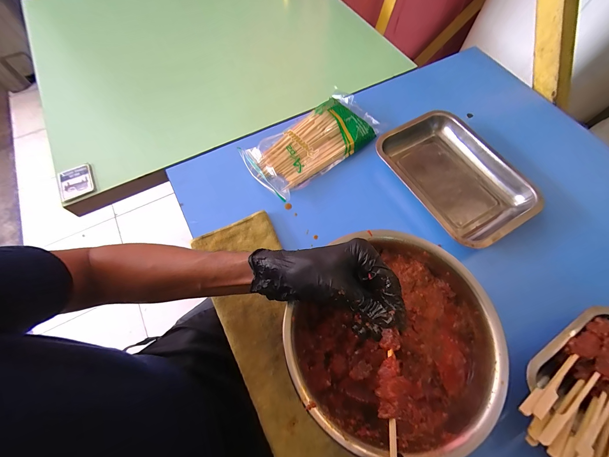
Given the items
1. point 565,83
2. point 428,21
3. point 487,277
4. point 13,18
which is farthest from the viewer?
point 13,18

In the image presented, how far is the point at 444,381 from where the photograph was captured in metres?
0.298

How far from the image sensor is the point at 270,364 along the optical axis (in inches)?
13.98

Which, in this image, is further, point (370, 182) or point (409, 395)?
point (370, 182)

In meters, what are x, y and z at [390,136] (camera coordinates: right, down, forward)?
(0.164, -0.175, 0.501)

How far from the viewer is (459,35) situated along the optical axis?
1069mm

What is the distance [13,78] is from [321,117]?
261.5 centimetres

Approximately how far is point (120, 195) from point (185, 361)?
0.336m

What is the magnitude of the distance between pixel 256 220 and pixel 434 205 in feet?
1.048

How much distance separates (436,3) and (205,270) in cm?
129.7

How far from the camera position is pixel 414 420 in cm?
29.5

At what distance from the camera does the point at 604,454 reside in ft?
0.918

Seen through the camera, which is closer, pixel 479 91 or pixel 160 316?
pixel 479 91

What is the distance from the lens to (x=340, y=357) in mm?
326

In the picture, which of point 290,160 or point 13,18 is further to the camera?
point 13,18

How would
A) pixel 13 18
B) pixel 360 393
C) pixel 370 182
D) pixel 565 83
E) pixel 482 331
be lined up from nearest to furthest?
1. pixel 482 331
2. pixel 360 393
3. pixel 370 182
4. pixel 565 83
5. pixel 13 18

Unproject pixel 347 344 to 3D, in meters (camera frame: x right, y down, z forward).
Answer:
(0.053, 0.144, 0.327)

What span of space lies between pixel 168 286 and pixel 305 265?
0.169 meters

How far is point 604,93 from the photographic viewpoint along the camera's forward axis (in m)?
1.093

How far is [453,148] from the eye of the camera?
20.50 inches

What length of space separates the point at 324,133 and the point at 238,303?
1.152 ft

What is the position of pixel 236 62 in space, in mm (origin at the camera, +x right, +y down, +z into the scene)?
(-332, -806, 1276)

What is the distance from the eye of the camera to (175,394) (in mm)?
430
